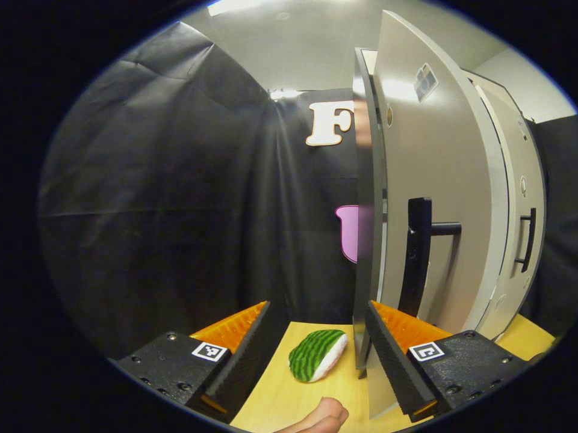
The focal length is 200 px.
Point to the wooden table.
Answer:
(273, 397)

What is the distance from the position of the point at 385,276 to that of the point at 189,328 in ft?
1.595

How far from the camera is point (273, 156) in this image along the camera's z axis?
0.895 metres

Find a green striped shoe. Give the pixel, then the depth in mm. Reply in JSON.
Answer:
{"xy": [316, 355], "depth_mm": 417}

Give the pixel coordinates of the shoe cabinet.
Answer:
(513, 198)

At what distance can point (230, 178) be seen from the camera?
24.09 inches

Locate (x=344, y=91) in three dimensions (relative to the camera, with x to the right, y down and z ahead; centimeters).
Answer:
(26.1, -76.5, 79.2)

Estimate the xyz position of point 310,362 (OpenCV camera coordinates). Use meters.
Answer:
(0.036, 0.477, 0.399)

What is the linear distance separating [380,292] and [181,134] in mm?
585

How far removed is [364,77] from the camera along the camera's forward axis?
282mm

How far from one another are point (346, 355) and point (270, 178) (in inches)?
35.58

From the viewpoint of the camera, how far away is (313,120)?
859 mm

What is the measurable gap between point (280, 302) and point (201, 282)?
0.541 metres

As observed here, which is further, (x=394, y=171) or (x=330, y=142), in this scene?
(x=330, y=142)

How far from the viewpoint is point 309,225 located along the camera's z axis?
0.910 meters

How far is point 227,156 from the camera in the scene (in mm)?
586

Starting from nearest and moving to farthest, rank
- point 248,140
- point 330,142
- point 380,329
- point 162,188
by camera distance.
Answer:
point 380,329, point 162,188, point 248,140, point 330,142

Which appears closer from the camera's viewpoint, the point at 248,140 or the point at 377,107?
the point at 377,107

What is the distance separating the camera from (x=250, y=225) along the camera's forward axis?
769mm

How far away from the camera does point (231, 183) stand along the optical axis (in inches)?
24.36
